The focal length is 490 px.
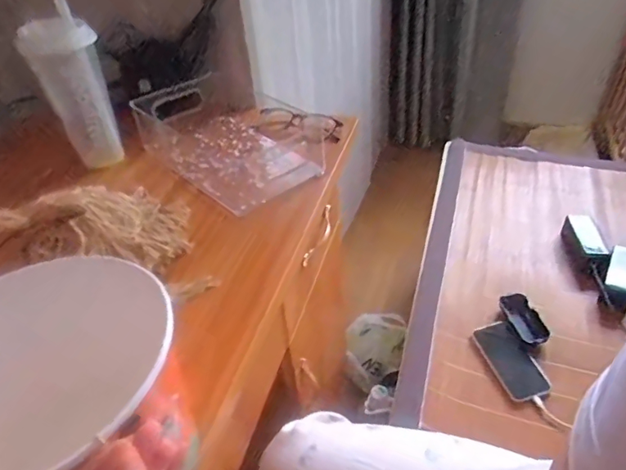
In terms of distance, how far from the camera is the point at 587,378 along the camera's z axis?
76.4 centimetres

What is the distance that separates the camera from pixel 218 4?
728 millimetres

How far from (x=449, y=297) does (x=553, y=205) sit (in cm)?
36.1

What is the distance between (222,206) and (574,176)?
2.925 feet

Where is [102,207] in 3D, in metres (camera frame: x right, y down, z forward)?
(-0.202, -0.027, 0.485)

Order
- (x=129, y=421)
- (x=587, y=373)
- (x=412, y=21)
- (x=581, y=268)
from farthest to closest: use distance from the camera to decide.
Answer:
(x=412, y=21) → (x=581, y=268) → (x=587, y=373) → (x=129, y=421)

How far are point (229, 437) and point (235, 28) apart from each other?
572 millimetres

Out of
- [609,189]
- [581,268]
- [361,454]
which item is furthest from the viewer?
[609,189]

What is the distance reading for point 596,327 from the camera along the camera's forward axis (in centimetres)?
83.8

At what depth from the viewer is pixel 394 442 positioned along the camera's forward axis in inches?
20.03

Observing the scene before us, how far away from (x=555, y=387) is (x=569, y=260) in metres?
0.29

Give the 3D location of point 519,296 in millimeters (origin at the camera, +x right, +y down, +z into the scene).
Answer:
(379, 113, 871)

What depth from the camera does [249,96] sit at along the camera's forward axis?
30.80 inches

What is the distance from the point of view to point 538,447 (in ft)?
2.27

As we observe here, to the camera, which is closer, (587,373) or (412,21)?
(587,373)

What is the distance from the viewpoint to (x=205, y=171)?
2.187 feet

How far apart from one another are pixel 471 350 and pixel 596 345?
0.729 ft

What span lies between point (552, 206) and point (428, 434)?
2.423 ft

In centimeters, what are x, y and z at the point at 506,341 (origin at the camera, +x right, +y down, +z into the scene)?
(33.5, 18.5, 82.5)

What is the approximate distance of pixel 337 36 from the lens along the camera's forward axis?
3.993 ft

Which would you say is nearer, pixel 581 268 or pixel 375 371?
pixel 581 268

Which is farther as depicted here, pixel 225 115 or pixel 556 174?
pixel 556 174

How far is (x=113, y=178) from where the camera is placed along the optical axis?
2.254 feet
